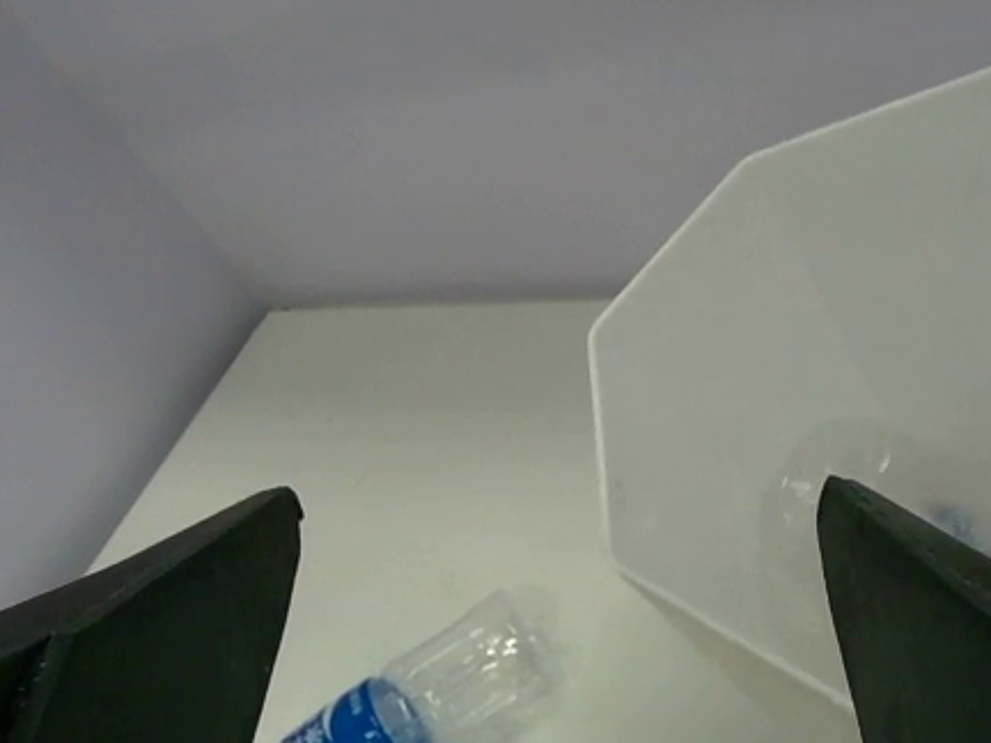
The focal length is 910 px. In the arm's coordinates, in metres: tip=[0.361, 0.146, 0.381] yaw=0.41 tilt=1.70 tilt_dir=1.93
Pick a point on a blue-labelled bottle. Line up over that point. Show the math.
Blue-labelled bottle: at (464, 684)
Spot straight below the gripper: below the image
Error right in the image ≈ -0.201 m
Error up in the image ≈ 0.177 m
Image right, in the arm's axes = (cos(yaw), sin(yaw)) = (cos(0.41), sin(0.41)) = (0.917, 0.399)
Image up, in the arm's axes = (-sin(yaw), cos(yaw)) = (-0.399, 0.917)
Move = error right · image right + error up · image up = -0.201 · (0.917, 0.399) + 0.177 · (-0.399, 0.917) = (-0.255, 0.082) m
New position = tip + move = (0.361, 0.146) + (-0.255, 0.082) = (0.106, 0.228) m
Distance to move = √((-0.255)² + 0.082²) = 0.268 m
Lined up before the move (within 0.02 m)? 0.268 ≥ 0.02, so no
